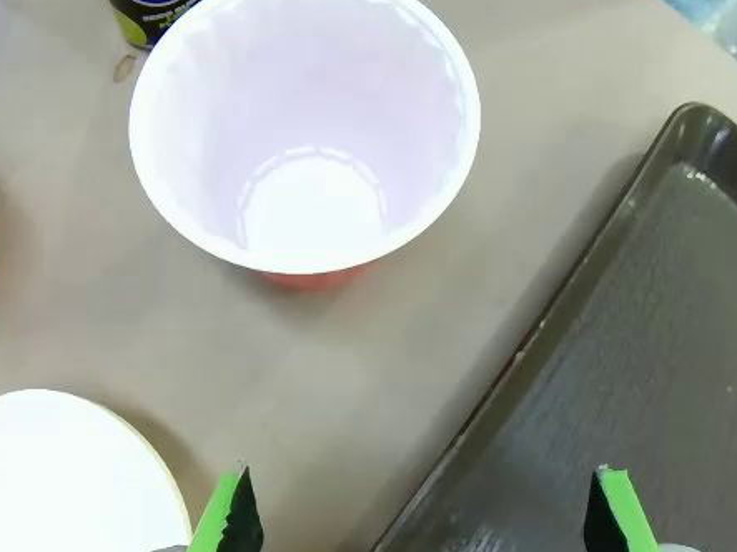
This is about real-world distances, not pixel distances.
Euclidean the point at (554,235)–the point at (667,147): 3.0 in
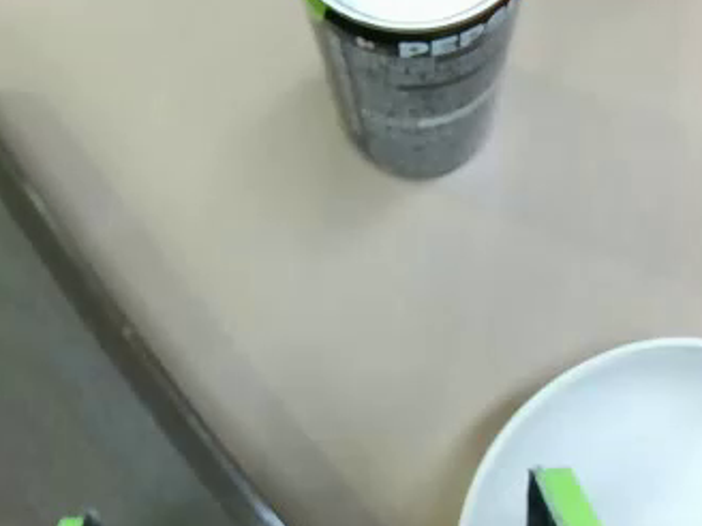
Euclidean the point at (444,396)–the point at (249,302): 2.7 in
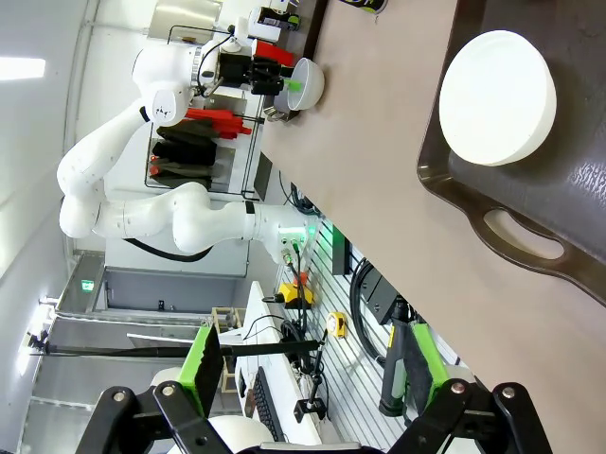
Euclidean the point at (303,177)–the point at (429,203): 15.7 in
